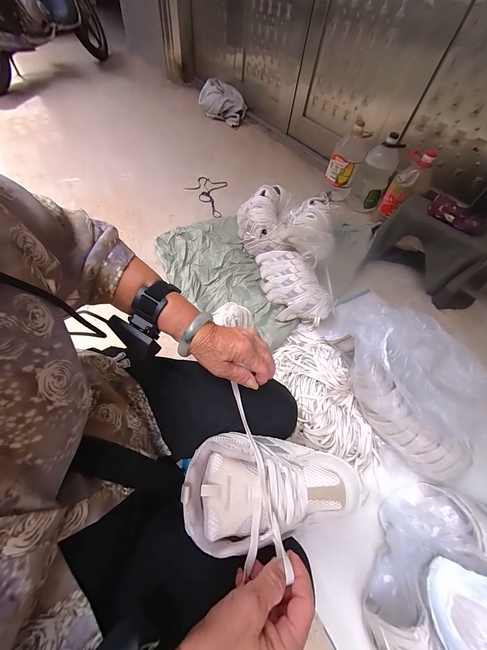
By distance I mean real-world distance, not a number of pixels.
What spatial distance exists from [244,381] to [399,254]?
3.779ft

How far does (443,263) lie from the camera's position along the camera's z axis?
3.059ft

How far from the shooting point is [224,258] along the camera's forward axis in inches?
40.24

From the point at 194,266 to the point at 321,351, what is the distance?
614mm

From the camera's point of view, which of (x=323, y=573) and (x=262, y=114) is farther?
(x=262, y=114)

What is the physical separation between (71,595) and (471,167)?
5.640 feet

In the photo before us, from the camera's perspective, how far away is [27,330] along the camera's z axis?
0.168 metres

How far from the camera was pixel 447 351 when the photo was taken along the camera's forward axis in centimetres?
64.7

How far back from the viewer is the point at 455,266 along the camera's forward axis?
0.908m

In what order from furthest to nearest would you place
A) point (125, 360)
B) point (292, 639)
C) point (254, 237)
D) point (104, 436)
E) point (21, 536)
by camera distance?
1. point (254, 237)
2. point (125, 360)
3. point (104, 436)
4. point (292, 639)
5. point (21, 536)

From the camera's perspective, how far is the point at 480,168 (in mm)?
1051

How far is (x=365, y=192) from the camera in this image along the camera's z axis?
1294 millimetres

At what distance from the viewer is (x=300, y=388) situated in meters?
0.710

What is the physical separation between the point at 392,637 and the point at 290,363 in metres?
0.570

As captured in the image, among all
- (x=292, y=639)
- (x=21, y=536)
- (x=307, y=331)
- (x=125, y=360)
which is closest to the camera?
(x=21, y=536)

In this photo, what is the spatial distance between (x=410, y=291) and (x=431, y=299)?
89mm

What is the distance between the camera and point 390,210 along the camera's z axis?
1.173 m

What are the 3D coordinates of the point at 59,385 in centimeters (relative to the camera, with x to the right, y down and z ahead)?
(-14.3, 4.7, 18.6)

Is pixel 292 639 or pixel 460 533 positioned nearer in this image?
pixel 292 639

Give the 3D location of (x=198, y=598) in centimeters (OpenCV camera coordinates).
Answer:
(-4.4, 27.0, 23.7)

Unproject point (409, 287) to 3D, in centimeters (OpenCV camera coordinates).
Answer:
(72.1, -16.4, 103.9)

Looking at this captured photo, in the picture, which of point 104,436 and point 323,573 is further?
point 323,573

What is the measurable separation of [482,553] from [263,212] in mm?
1147
